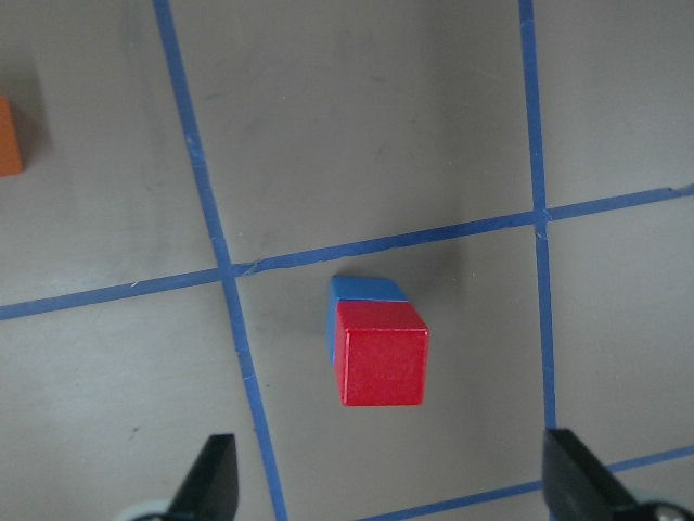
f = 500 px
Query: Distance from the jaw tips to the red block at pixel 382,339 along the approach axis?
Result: Estimated 12.4 cm.
